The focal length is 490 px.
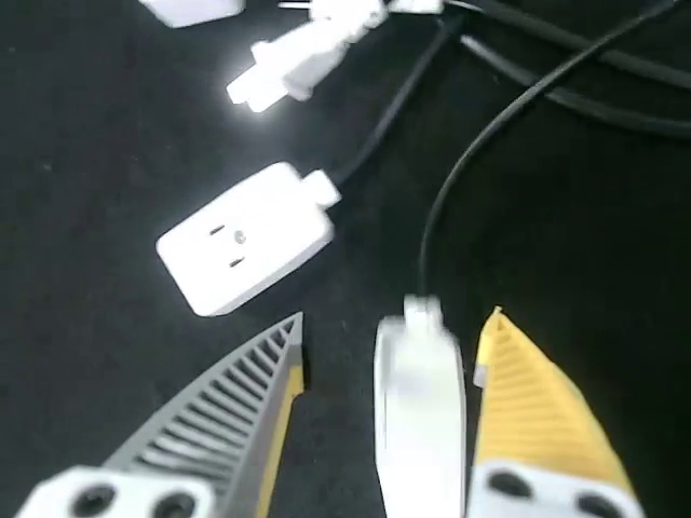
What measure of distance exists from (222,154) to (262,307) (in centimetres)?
5.5

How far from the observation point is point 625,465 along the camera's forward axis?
0.141 metres

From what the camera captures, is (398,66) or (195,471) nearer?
(195,471)

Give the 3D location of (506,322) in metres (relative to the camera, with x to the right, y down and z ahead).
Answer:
(0.040, 0.016, 0.113)

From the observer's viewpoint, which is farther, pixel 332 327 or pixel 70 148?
pixel 70 148

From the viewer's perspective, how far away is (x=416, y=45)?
157mm

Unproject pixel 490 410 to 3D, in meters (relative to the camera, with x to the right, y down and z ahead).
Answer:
(0.029, 0.029, 0.091)

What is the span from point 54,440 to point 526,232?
188 millimetres

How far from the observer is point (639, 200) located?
5.56 inches

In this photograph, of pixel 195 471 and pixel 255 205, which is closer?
pixel 195 471

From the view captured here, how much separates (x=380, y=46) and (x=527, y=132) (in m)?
0.054

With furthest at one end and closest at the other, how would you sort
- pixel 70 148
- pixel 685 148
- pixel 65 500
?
pixel 70 148
pixel 685 148
pixel 65 500

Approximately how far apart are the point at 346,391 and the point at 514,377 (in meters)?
0.074

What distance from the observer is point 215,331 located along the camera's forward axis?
17.3cm

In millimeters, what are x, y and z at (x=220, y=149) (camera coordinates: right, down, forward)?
(-40, -36, 173)

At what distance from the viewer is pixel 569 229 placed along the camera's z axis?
146 millimetres

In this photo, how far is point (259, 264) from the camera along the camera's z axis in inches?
5.84

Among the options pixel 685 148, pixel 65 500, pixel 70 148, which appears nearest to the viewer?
pixel 65 500

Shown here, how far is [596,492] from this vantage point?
0.232ft

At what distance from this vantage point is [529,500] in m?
0.071

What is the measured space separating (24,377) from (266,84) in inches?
5.81

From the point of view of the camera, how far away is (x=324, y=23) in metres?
0.151

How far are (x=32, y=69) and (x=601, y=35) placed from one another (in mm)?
203
